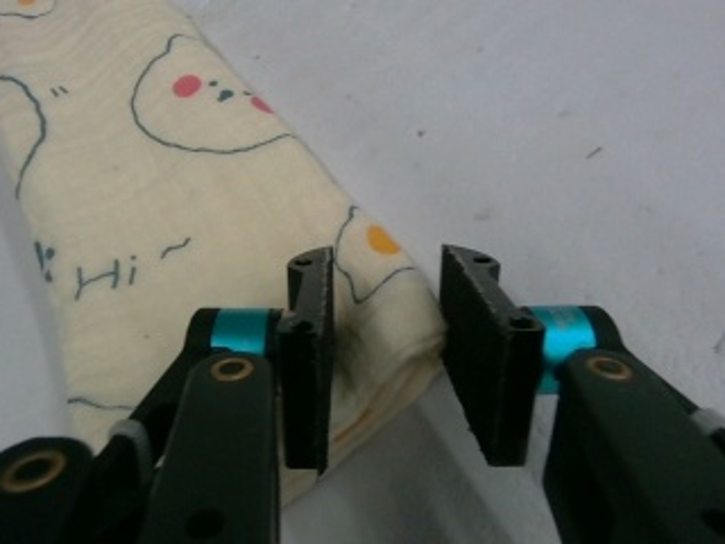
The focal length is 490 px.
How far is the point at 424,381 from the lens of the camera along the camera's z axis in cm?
9.1

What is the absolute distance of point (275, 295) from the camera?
0.336 feet

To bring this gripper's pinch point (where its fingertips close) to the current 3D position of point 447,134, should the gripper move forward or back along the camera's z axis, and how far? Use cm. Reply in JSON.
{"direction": "forward", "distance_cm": 2.2}

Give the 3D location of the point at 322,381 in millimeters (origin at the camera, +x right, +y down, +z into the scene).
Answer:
(-6, 16, 72)

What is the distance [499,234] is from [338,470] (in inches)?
2.53

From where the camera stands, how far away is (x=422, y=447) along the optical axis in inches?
3.90

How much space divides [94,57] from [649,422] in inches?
7.42

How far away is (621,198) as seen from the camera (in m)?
0.117

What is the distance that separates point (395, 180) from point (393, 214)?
1.1 cm

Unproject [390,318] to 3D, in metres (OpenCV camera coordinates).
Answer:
(0.005, 0.009, 0.093)

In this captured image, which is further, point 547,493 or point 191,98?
point 191,98

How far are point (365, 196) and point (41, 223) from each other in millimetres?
88

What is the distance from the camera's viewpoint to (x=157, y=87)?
0.491ft

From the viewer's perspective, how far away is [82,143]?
146 millimetres

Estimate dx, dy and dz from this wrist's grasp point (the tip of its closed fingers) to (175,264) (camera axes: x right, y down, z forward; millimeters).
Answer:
(-47, -8, 0)

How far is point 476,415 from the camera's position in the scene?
7.9 centimetres

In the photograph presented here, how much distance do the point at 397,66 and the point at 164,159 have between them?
2.94 inches

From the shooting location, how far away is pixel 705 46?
0.441 feet

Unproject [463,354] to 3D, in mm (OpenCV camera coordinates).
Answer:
(17, 14, 84)

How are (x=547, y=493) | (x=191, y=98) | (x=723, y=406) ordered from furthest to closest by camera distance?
(x=191, y=98) → (x=723, y=406) → (x=547, y=493)

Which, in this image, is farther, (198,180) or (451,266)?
(198,180)

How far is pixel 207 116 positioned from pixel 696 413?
0.420 ft

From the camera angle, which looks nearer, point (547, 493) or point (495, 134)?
point (547, 493)

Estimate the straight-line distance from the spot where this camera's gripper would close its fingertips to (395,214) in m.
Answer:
0.025

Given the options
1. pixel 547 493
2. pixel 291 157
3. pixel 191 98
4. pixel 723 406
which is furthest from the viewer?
pixel 191 98

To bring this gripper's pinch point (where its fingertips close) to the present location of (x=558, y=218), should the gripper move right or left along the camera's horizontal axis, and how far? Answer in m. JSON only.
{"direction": "right", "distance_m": 0.043}

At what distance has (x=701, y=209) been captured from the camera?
113 mm
